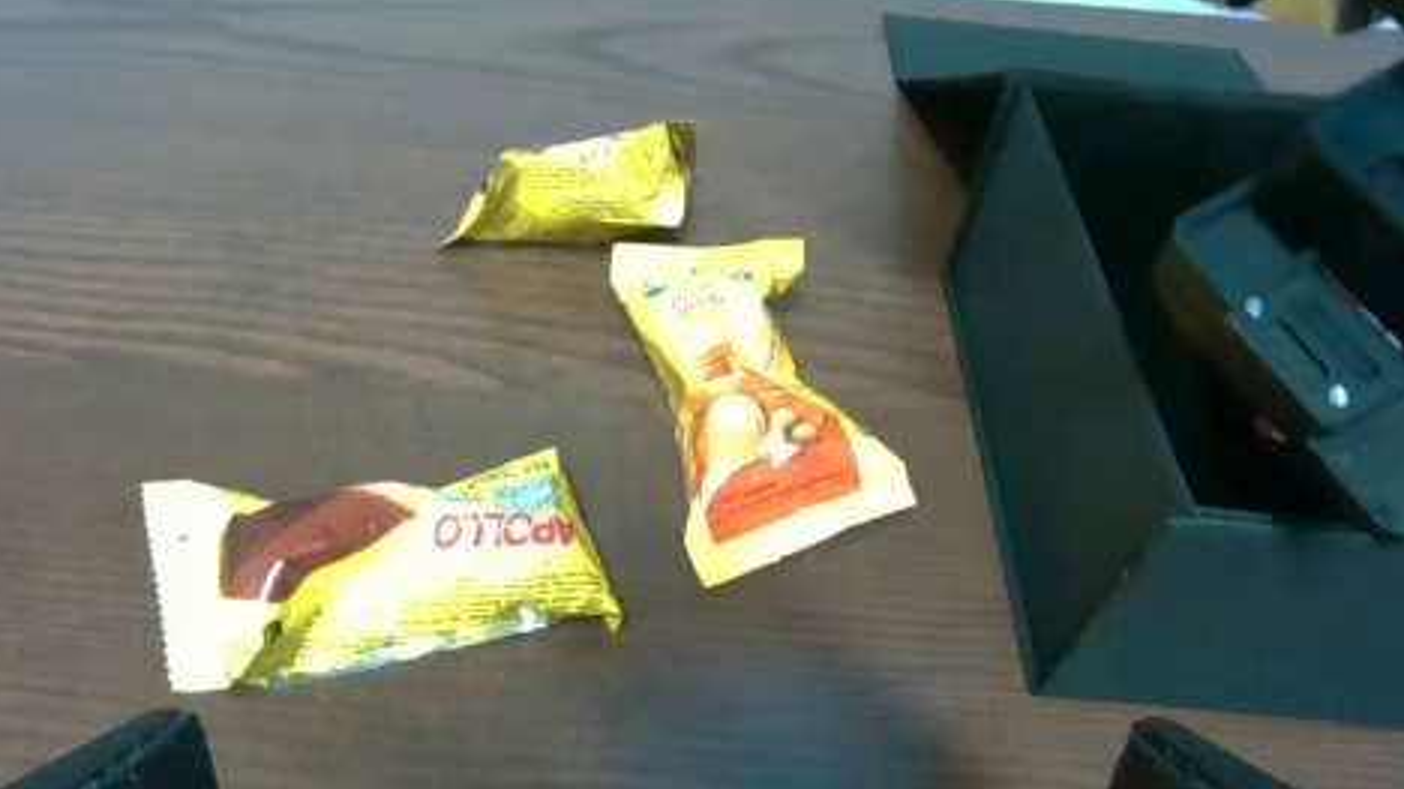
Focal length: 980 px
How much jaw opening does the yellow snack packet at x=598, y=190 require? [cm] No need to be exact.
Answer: roughly 4 cm
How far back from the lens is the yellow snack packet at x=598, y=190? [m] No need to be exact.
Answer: roughly 0.36 m
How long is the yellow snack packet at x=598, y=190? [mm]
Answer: roughly 86 mm
